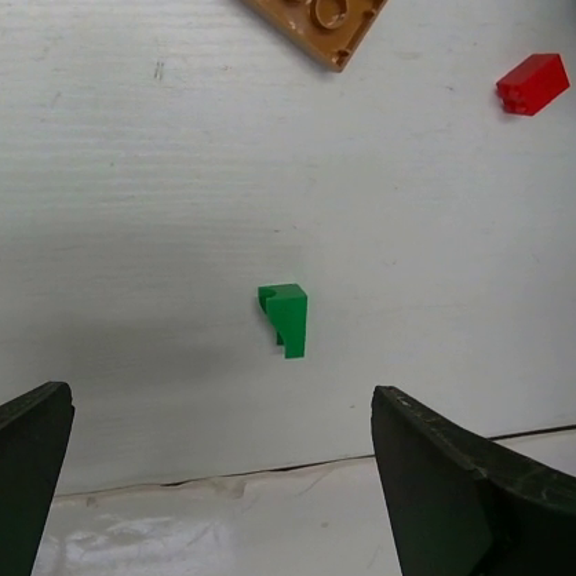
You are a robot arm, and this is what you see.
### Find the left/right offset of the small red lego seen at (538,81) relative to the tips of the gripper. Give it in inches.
right 5.1 inches

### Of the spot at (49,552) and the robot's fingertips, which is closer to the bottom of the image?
the spot at (49,552)

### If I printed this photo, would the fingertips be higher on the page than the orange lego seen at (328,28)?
no

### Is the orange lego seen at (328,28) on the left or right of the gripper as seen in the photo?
right

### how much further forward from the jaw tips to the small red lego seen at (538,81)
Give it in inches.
approximately 5.6 inches

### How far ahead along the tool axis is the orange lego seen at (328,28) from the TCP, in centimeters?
approximately 13.5 centimeters

